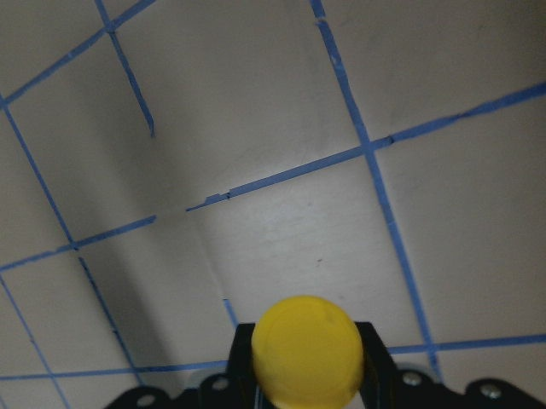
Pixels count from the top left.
Can you tell me which is farther away, the point at column 214, row 383 or the point at column 504, row 354? Answer: The point at column 504, row 354 is further.
how far past the point at column 359, row 35 is the point at column 183, row 31, depth-wise Answer: Roughly 6.8 cm farther from the camera.
Am I right that the point at column 429, row 68 is closer to the camera than the point at column 136, row 60, or not? (yes/no) Answer: Yes.
